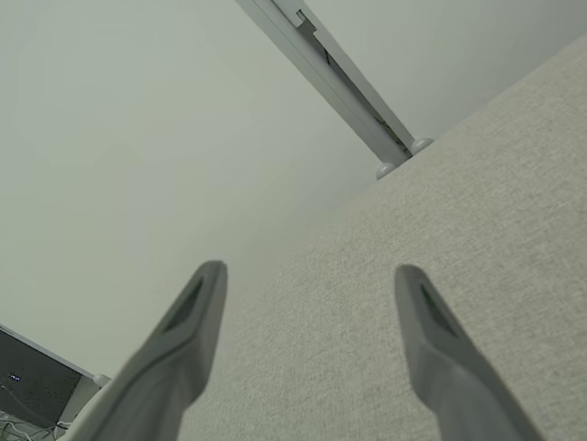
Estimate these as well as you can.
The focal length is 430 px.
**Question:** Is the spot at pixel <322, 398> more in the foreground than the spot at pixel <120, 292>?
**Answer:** Yes

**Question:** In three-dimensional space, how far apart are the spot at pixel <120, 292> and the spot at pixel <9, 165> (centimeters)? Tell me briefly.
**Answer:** Looks like 32.9 cm.

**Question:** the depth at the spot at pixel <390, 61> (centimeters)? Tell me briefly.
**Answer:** The spot at pixel <390, 61> sits about 62.5 cm away.

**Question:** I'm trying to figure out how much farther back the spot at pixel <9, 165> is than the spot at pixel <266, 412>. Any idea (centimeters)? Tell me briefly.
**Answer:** 50.4 cm farther.

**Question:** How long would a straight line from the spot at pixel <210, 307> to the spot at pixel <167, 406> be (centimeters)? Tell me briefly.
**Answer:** ~2.3 cm

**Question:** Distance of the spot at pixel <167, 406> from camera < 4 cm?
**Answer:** No

